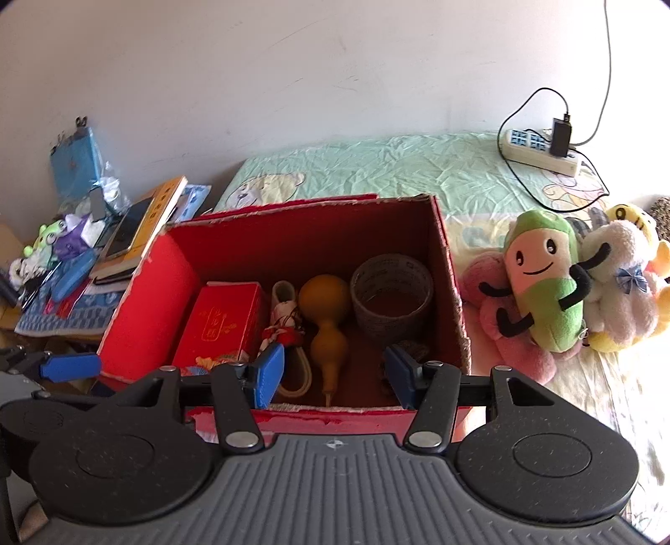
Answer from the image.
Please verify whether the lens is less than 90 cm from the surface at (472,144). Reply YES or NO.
YES.
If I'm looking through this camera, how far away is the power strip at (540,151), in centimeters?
47.5
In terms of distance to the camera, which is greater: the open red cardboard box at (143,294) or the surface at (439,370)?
open red cardboard box at (143,294)
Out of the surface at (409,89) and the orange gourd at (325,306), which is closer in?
orange gourd at (325,306)
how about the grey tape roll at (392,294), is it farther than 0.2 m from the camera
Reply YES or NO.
YES.
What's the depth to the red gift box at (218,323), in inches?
12.6
